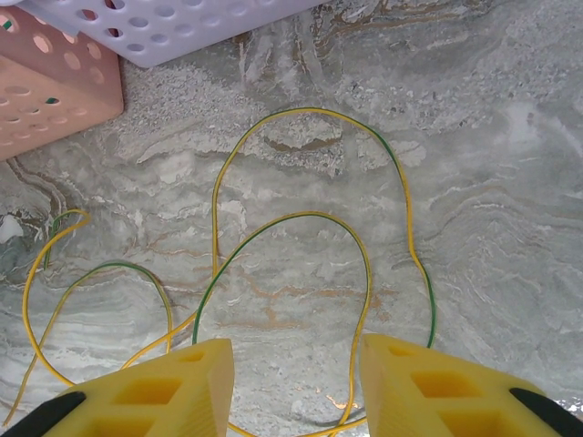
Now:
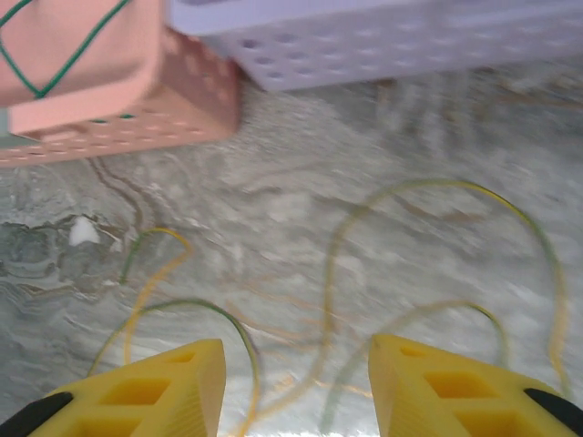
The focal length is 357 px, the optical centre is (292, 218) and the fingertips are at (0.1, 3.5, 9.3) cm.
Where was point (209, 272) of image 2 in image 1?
[117, 242]
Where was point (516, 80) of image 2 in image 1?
[352, 12]
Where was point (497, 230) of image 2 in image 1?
[353, 150]
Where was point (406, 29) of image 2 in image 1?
out of view
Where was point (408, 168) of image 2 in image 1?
[270, 110]
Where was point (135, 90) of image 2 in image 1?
out of view
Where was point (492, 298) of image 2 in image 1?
[356, 212]
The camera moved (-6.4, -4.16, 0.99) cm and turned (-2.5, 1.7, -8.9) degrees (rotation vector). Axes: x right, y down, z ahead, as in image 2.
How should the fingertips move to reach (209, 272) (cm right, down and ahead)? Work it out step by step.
Same point in image 1: (117, 242)
Lens distortion: small
Without the rotation = (117, 242) rotated by (2.5, -1.7, 8.9) degrees = (103, 198)
Parallax in x = 103 − 209 = -106 px
Pixels from centre = 103 − 292 = -189 px
Depth = (focal length × move right − pixels from centre × move ahead) / parallax = (357 × (-6.4) − (-189) × 0.99) / (-106) = (-2284.8 − (-187.11)) / (-106) = -2097.69 / (-106) = 19.8 cm
Right of the camera = (x − centre x) × depth / focal length = (209 − 292) × 19.8 / 357 = -4.6 cm
Down from the camera = (y − centre y) × depth / focal length = (272 − 218) × 19.8 / 357 = 3.0 cm
From the fingertips = (right, down, depth) − fingertips = (-4.6, 3.0, 19.8) − (0.1, 3.5, 9.3) = (-4.7, -0.5, 10.5) cm
Between the fingers? no
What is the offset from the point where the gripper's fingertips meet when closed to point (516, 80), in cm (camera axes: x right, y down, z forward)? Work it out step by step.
Same point in image 1: (352, 12)
Lens distortion: small
Without the rotation = (352, 12) rotated by (2.5, -1.7, 8.9) degrees = (376, 3)
Parallax in x = 376 − 516 = -140 px
Pixels from centre = 376 − 292 = 84 px
Depth = (focal length × move right − pixels from centre × move ahead) / parallax = (357 × (-6.4) − 84 × 0.99) / (-140) = (-2284.8 − 83.16) / (-140) = -2367.96 / (-140) = 16.9 cm
Right of the camera ≈ 10.8 cm
Down from the camera ≈ -6.6 cm
From the fingertips = (right, down, depth) − fingertips = (10.8, -6.6, 16.9) − (0.1, 3.5, 9.3) = (10.7, -10.1, 7.6) cm
Between the fingers? no
